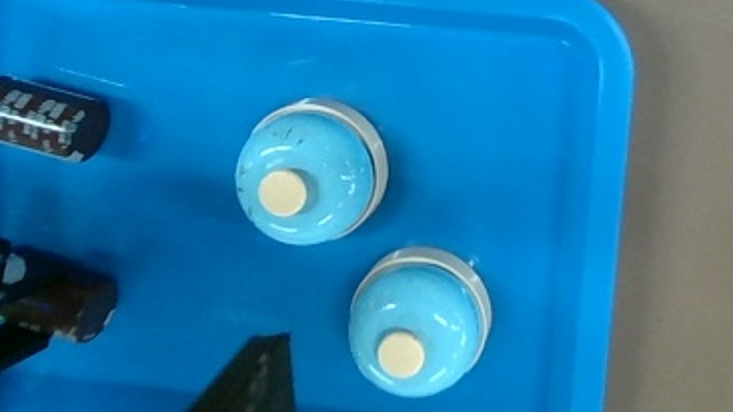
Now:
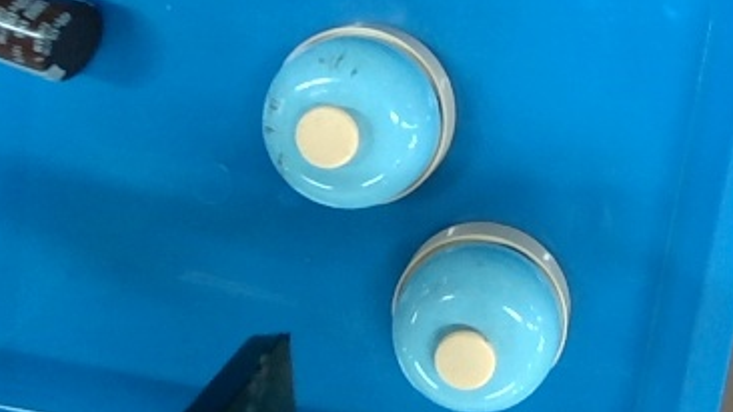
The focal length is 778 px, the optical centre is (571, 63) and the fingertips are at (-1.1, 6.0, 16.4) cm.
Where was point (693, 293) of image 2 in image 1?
[576, 292]
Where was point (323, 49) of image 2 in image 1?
[276, 124]
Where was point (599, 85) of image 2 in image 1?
[496, 133]
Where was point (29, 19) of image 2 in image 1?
[53, 118]
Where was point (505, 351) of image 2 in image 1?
[432, 346]
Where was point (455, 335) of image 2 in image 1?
[392, 336]
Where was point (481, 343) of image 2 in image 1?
[412, 341]
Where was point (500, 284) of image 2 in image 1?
[427, 295]
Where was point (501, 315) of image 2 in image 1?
[428, 318]
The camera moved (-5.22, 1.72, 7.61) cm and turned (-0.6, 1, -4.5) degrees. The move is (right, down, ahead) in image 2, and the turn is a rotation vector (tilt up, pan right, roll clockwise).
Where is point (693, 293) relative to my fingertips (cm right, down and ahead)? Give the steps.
In image 1: (576, 292)
Lens distortion: small
Without the rotation = (576, 292) rotated by (0.6, -1, 4.5) degrees = (545, 282)
Parallax in x = 545 - 693 = -148 px
Pixels from centre = 545 - 571 = -26 px
Depth = (focal length * move right - pixels from centre * move ahead) / parallax = (778 * (-5.22) - (-26) * 7.61) / (-148) = (-4061.16 - (-197.86)) / (-148) = -3863.3 / (-148) = 26.1 cm
Right of the camera = (x - centre x) * depth / focal length = (693 - 571) * 26.1 / 778 = 4.1 cm
Down from the camera = (y - centre y) * depth / focal length = (293 - 63) * 26.1 / 778 = 7.7 cm
From the fingertips = (right, down, depth) - fingertips = (4.1, 7.7, 26.1) - (-1.1, 6.0, 16.4) = (5.2, 1.7, 9.7) cm
If I closed now, would that point be between the fingertips? no
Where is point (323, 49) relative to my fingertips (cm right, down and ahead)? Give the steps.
In image 1: (276, 124)
Lens distortion: small
Without the rotation = (276, 124) rotated by (0.6, -1, 4.5) degrees = (257, 92)
Parallax in x = 257 - 323 = -66 px
Pixels from centre = 257 - 571 = -314 px
Depth = (focal length * move right - pixels from centre * move ahead) / parallax = (778 * (-5.22) - (-314) * 7.61) / (-66) = (-4061.16 - (-2389.54)) / (-66) = -1671.62 / (-66) = 25.3 cm
Right of the camera = (x - centre x) * depth / focal length = (323 - 571) * 25.3 / 778 = -8.1 cm
Down from the camera = (y - centre y) * depth / focal length = (49 - 63) * 25.3 / 778 = -0.5 cm
From the fingertips = (right, down, depth) - fingertips = (-8.1, -0.5, 25.3) - (-1.1, 6.0, 16.4) = (-7.0, -6.5, 8.9) cm
If I closed now, would that point be between the fingertips? no
